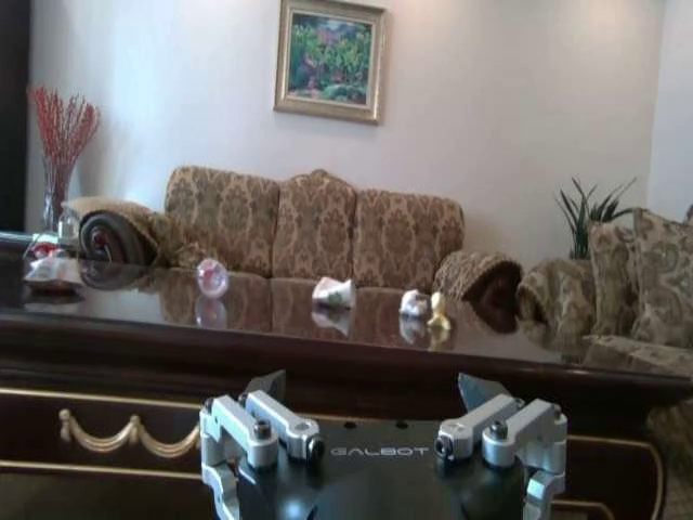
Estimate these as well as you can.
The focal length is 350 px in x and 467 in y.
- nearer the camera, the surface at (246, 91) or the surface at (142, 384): the surface at (142, 384)
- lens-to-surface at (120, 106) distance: 2.6 m
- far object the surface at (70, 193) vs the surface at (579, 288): the surface at (70, 193)
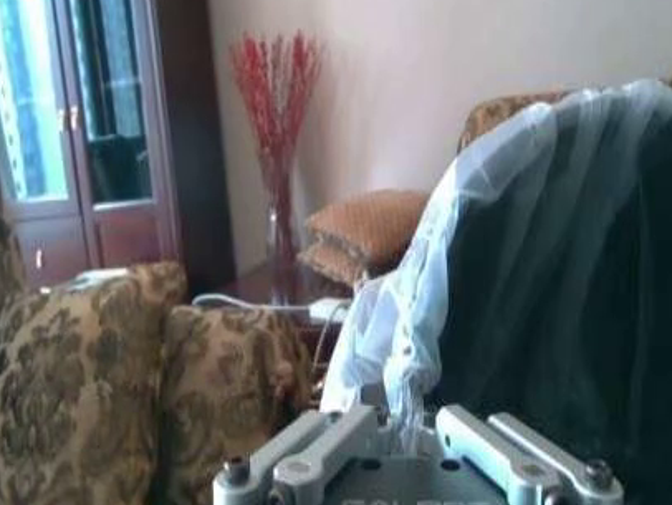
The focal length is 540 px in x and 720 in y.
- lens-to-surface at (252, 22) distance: 2.4 m
